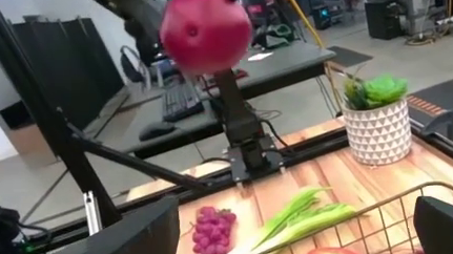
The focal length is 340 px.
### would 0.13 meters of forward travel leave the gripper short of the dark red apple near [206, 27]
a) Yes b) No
a) Yes

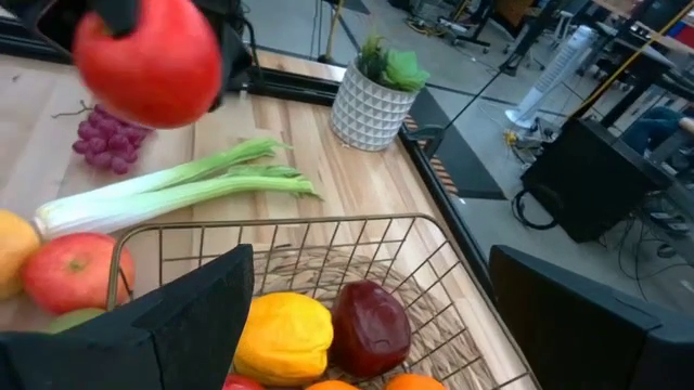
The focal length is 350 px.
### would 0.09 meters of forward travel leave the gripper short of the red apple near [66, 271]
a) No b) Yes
b) Yes

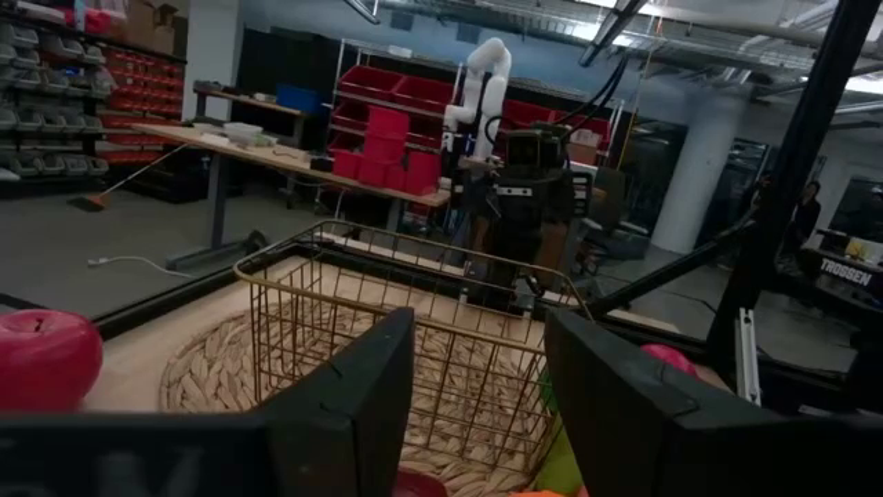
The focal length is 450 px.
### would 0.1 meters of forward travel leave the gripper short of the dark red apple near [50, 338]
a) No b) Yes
b) Yes

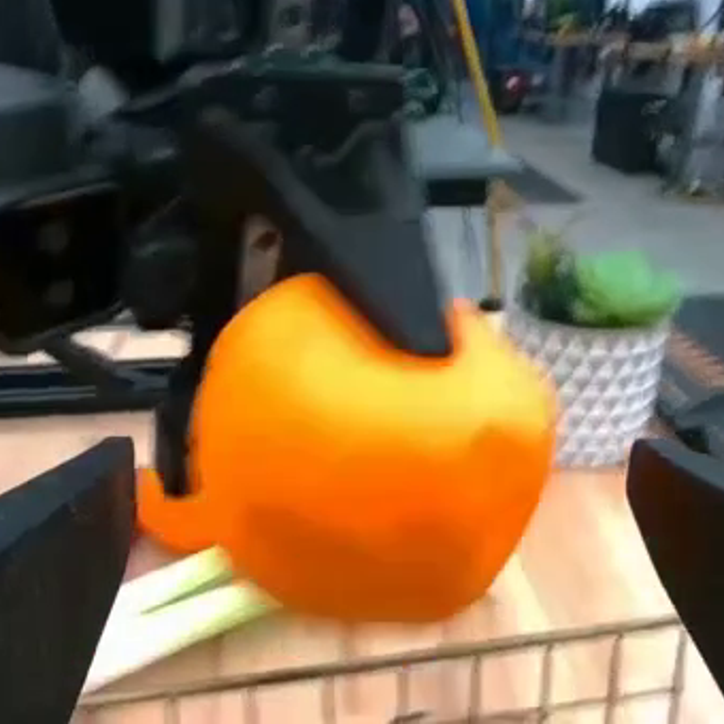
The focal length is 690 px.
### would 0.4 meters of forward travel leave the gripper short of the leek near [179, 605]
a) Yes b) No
b) No

